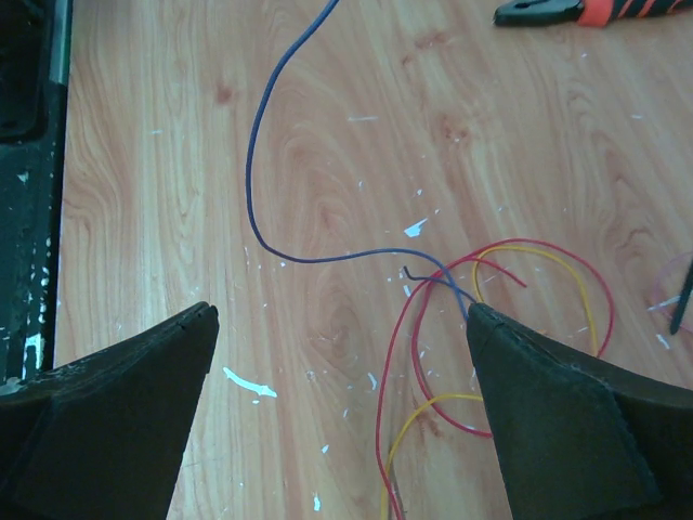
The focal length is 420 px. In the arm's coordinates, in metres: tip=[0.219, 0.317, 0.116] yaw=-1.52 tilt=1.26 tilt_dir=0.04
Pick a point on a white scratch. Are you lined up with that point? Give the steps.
White scratch: at (261, 389)
Going straight down, the gripper lands at: (329, 358)
Offset right in the picture ≈ -0.039 m
Offset up in the picture ≈ -0.017 m
Picture right, in the arm's axes = (cos(yaw), sin(yaw)) = (cos(-1.52), sin(-1.52)) = (0.051, -0.999)
Picture up, in the arm's axes = (-sin(yaw), cos(yaw)) = (0.999, 0.051)
Move = offset right × picture right + offset up × picture up = -0.039 × (0.051, -0.999) + (-0.017) × (0.999, 0.051) = (-0.019, 0.038) m
Goal = tip + move = (0.219, 0.317) + (-0.019, 0.038) = (0.200, 0.355) m
Distance to move = √((-0.019)² + 0.038²) = 0.042 m
Lined up (within 0.02 m)? 0.042 ≥ 0.02, so no
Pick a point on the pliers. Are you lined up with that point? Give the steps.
Pliers: at (518, 18)
Going straight down, the gripper lands at: (329, 358)
Offset right in the picture ≈ 0.145 m
Offset up in the picture ≈ 0.259 m
Picture right, in the arm's axes = (cos(yaw), sin(yaw)) = (cos(-1.52), sin(-1.52)) = (0.051, -0.999)
Picture up, in the arm's axes = (-sin(yaw), cos(yaw)) = (0.999, 0.051)
Move = offset right × picture right + offset up × picture up = 0.145 × (0.051, -0.999) + 0.259 × (0.999, 0.051) = (0.266, -0.132) m
Goal = tip + move = (0.219, 0.317) + (0.266, -0.132) = (0.485, 0.185) m
Distance to move = √(0.266² + (-0.132)²) = 0.297 m
Lined up (within 0.02 m)? 0.297 ≥ 0.02, so no
